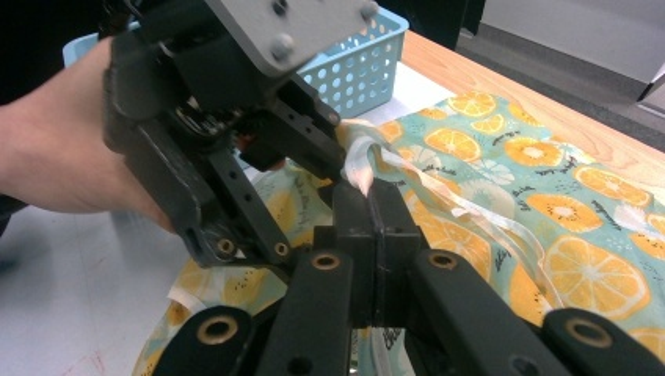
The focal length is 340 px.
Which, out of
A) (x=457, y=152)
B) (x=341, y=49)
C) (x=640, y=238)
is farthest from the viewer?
(x=341, y=49)

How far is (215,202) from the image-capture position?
120mm

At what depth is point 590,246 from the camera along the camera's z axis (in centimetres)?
20.6

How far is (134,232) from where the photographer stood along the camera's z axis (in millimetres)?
289

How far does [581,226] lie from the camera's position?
0.222 metres

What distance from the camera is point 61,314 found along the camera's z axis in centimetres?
24.6

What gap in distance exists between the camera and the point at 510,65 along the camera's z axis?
152.7cm

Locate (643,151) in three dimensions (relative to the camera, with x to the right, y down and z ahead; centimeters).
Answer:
(30.2, -3.5, 32.8)

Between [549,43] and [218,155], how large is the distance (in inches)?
69.26

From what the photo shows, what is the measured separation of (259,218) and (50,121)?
0.300 feet

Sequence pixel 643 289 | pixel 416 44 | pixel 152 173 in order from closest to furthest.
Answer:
pixel 152 173 → pixel 643 289 → pixel 416 44

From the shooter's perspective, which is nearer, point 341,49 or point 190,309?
point 190,309

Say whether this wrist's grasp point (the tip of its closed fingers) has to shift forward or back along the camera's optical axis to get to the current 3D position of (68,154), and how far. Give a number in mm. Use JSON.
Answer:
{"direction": "forward", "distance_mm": 23}

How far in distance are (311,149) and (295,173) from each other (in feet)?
0.220

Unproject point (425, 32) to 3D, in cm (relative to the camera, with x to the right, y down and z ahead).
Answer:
(37.5, -62.2, 135.8)

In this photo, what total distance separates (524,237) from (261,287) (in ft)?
0.548

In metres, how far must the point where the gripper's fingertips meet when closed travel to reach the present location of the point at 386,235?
0.032

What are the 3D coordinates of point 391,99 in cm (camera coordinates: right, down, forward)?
(6.7, -9.9, 38.3)

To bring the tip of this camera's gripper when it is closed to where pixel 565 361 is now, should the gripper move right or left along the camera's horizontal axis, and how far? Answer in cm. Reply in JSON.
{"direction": "right", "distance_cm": 2.9}

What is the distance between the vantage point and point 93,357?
0.737ft

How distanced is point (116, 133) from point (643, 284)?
0.259m

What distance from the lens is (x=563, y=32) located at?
139.5 cm

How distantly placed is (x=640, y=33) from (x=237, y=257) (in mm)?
1660

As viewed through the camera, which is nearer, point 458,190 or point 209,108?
point 209,108

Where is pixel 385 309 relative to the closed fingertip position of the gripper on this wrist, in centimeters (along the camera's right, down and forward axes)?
(0.4, 2.3, -3.0)

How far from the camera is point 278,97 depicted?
0.168 m

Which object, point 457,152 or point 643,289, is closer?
point 643,289
